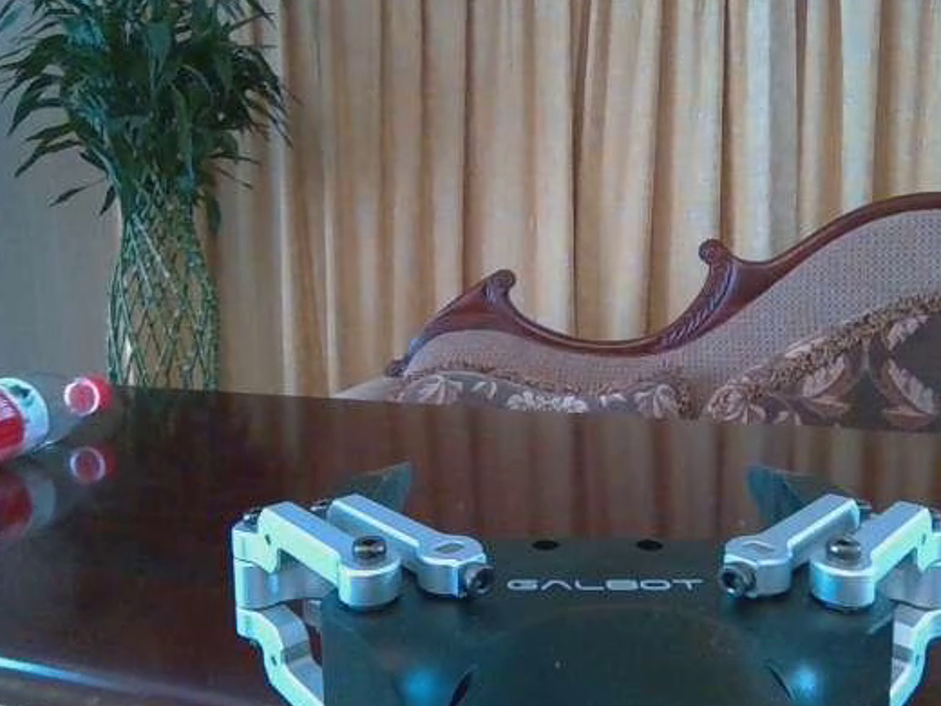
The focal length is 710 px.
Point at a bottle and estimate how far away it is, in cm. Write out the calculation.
Position in the image: (20, 413)
Edges: (34, 374), (45, 442)
Apparent size = √((45 − 34)² + (442 − 374)²) = 69 px
Real size ≈ 5.6 cm
Distance from the camera = focal length × real size / apparent size = 710 × 5.6 / 69 = 57.6 cm
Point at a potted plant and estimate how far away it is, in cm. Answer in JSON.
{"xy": [133, 66], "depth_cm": 189.0}
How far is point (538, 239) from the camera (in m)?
2.440
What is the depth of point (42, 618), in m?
0.323
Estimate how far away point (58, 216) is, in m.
2.616
